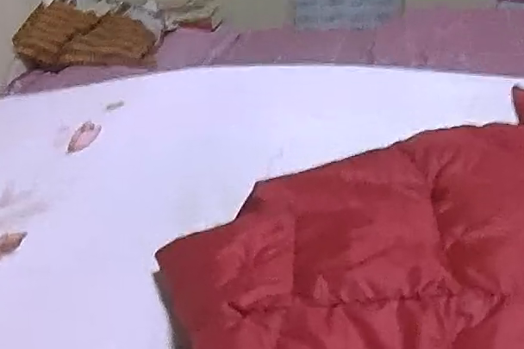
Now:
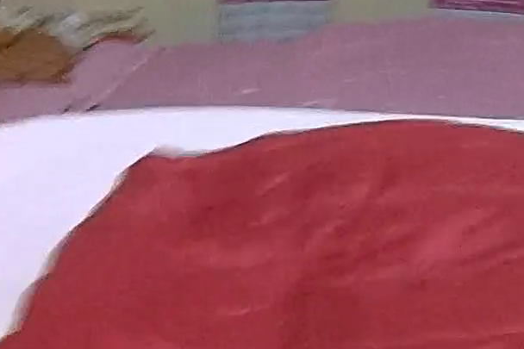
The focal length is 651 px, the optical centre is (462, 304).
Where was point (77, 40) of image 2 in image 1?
[157, 24]
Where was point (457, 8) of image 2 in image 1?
[523, 1]
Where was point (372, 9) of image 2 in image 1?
[441, 2]
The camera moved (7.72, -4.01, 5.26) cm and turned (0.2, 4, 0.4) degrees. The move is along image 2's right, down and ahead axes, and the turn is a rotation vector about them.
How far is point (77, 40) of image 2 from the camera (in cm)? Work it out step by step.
Match in image 1: (157, 24)
Lens distortion: too large to triangulate
Depth by eye ≈ 126.7 cm
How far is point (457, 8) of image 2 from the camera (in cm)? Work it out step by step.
Match in image 1: (523, 1)
Lens distortion: too large to triangulate
Depth by eye ≈ 203.0 cm
